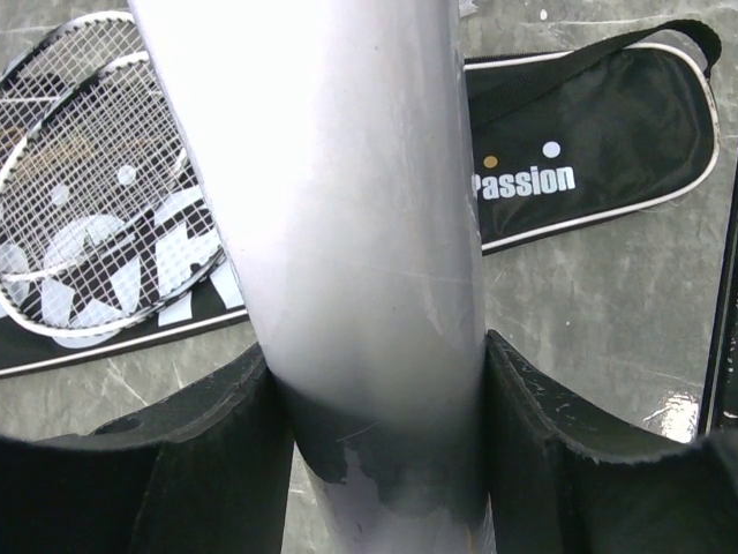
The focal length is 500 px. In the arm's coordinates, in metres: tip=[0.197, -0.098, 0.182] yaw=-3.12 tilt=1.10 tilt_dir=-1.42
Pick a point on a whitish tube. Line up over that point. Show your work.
Whitish tube: at (332, 231)
Where the gripper would land: (395, 338)
Gap right in the image ≈ 0.008 m (as if seen from straight overhead; perspective puts the point's pixel left of the landing spot)
Gap up in the image ≈ 0.014 m
Image right, in the arm's axes = (cos(yaw), sin(yaw)) = (cos(-3.12), sin(-3.12)) = (-1.000, -0.022)
Image up, in the arm's axes = (-sin(yaw), cos(yaw)) = (0.022, -1.000)
Move = gap right × image right + gap up × image up = 0.008 × (-1.000, -0.022) + 0.014 × (0.022, -1.000) = (-0.008, -0.014) m
Target = tip + move = (0.197, -0.098) + (-0.008, -0.014) = (0.189, -0.112) m
Length of the move = √((-0.008)² + (-0.014)²) = 0.016 m
Lined up before the move (within 0.02 m)? 0.016 < 0.02, so yes
